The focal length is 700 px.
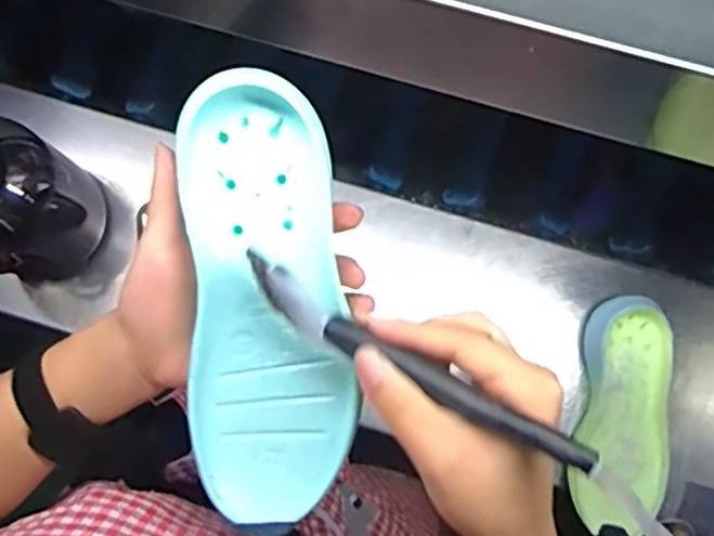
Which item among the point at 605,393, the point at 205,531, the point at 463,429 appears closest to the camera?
the point at 463,429

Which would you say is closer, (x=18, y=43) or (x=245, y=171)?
(x=245, y=171)

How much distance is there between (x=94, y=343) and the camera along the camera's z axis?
14.52 inches

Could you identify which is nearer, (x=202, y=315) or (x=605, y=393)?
(x=202, y=315)

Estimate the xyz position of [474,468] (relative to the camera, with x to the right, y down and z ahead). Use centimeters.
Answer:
(4.6, 7.8, 27.4)

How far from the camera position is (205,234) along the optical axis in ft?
1.125

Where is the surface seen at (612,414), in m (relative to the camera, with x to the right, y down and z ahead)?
(0.250, 0.143, 0.691)

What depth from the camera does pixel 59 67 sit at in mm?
855

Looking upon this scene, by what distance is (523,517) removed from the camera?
28.6cm

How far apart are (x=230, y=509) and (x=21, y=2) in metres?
0.707

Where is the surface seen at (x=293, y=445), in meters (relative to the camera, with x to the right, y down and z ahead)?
(-0.033, 0.092, 0.361)

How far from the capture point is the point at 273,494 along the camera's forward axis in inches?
13.95

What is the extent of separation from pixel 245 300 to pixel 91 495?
14.2 centimetres

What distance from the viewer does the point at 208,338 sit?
13.93 inches

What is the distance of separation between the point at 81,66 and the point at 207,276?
63.2 cm

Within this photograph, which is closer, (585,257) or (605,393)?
(605,393)

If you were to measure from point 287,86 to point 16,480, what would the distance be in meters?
0.260

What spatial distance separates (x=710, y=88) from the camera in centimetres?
74.9

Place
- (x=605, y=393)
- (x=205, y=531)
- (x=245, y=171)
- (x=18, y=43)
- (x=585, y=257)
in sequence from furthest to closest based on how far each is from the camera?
(x=18, y=43) → (x=585, y=257) → (x=605, y=393) → (x=205, y=531) → (x=245, y=171)

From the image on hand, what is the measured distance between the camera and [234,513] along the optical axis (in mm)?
352

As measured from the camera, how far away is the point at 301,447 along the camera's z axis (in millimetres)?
359

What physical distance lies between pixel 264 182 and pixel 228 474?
5.93 inches

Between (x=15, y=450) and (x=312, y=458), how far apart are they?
161 millimetres
